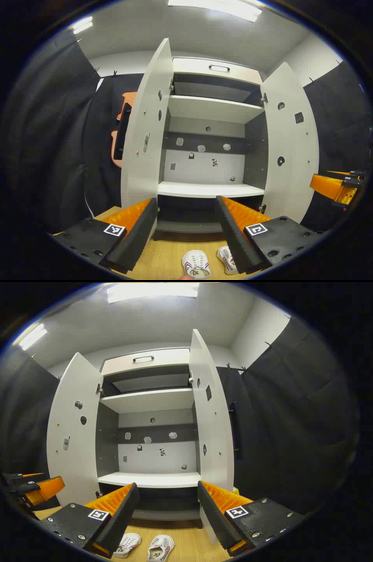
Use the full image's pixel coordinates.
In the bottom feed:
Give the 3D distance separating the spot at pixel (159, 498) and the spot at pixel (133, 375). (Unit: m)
About 0.858 m apart.
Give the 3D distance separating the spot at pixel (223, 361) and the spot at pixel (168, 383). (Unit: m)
About 1.538 m apart.
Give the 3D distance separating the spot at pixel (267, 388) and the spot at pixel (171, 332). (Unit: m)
About 1.826 m apart.
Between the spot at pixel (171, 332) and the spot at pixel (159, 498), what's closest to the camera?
Closer: the spot at pixel (159, 498)
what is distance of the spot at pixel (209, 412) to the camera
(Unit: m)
It's about 0.342 m away.
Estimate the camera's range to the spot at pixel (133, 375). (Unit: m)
Somewhere near 0.614 m.
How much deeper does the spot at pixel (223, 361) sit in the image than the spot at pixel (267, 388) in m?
It's 0.917 m farther away.
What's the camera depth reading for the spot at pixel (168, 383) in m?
Around 0.780 m.
